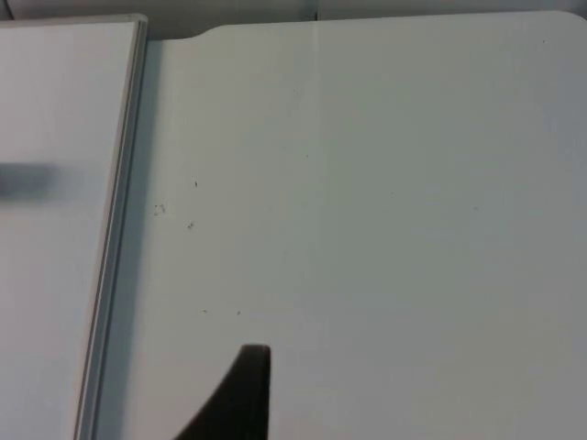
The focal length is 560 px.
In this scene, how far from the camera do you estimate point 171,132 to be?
0.591m

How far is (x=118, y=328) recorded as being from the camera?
44.1 centimetres

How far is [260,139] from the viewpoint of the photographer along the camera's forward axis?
581 mm

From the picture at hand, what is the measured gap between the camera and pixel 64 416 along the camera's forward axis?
0.390 m

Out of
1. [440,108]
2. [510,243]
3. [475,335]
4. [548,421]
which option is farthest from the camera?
[440,108]

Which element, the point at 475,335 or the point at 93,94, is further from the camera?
the point at 93,94

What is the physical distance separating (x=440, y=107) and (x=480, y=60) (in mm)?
104

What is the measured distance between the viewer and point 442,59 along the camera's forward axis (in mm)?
665

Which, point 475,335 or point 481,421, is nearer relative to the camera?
point 481,421

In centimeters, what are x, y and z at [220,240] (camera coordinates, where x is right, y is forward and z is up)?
(-6.4, 49.6, -0.4)

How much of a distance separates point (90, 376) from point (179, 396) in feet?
0.219

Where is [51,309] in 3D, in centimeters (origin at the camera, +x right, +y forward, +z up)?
(-19.0, 44.5, -5.8)

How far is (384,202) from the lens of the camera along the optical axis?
1.711 ft

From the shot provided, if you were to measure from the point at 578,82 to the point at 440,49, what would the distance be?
15.8cm

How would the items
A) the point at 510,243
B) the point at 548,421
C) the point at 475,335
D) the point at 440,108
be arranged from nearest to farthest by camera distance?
the point at 548,421, the point at 475,335, the point at 510,243, the point at 440,108

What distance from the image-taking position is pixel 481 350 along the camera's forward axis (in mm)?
425

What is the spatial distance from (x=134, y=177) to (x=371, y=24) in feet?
1.222

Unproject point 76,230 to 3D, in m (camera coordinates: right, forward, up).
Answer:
(-0.191, 0.497, 0.005)

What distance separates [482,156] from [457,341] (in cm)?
21.5

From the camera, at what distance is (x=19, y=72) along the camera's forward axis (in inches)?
25.57

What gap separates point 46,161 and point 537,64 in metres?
0.548

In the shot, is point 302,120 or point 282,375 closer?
point 282,375

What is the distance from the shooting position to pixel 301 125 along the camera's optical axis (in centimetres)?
59.4
